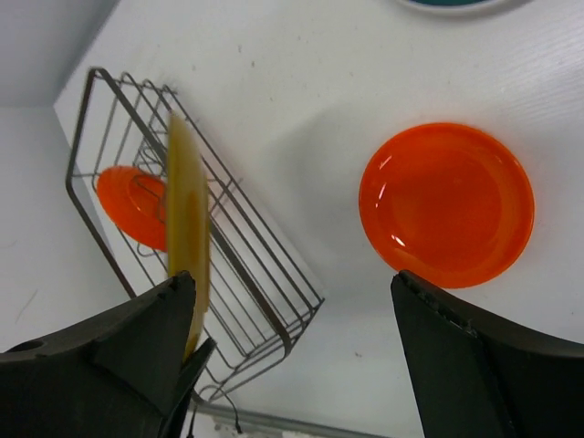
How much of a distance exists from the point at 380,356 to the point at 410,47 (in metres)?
0.324

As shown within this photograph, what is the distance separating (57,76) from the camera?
28.91 inches

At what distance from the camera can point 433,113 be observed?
0.305m

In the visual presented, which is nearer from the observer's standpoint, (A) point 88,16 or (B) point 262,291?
(B) point 262,291

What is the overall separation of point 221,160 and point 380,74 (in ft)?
0.797

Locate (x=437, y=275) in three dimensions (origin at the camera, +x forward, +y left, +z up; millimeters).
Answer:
(334, -134, -49)

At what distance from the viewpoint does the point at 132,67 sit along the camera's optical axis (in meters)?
0.549

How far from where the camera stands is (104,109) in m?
0.634

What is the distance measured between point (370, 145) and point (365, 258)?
12.1 cm

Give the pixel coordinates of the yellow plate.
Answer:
(187,220)

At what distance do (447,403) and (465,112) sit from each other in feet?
0.851

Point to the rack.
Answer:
[259, 294]

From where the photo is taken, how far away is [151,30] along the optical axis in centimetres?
50.2

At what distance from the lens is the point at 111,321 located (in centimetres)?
9.0

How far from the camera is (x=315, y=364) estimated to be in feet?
1.582

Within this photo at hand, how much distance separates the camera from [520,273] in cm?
29.7

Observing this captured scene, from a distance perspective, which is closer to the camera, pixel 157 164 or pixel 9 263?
pixel 157 164

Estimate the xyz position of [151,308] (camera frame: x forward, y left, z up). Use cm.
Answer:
(10.3, 4.2, -2.5)

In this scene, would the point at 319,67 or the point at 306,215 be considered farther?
the point at 306,215
